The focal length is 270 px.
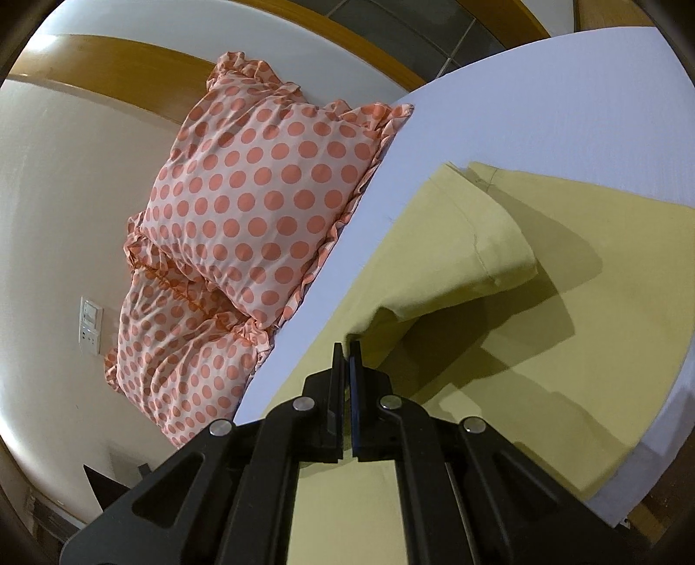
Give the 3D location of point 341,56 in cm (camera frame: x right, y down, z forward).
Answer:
(-1.2, -53.4, 46.3)

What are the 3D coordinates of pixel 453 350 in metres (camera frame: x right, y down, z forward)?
(0.057, 0.036, 0.133)

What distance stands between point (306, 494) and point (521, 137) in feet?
1.058

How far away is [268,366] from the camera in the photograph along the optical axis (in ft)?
1.335

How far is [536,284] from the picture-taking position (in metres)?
0.103

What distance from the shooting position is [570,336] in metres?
0.078

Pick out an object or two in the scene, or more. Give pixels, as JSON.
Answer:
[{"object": "pants", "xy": [455, 243]}, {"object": "wall socket", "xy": [91, 326]}]

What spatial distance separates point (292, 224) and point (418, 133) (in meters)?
0.212

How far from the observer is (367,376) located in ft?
0.325

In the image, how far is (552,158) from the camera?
0.364 feet

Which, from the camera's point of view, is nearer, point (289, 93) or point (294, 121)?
point (294, 121)

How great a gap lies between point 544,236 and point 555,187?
0.030 meters

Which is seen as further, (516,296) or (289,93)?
(289,93)

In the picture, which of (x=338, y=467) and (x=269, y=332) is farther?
(x=269, y=332)

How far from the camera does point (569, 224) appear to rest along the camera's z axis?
9.3 cm

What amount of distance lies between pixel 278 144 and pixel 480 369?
1.231 ft

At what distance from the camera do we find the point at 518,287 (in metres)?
0.112

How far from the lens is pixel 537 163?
0.398 ft
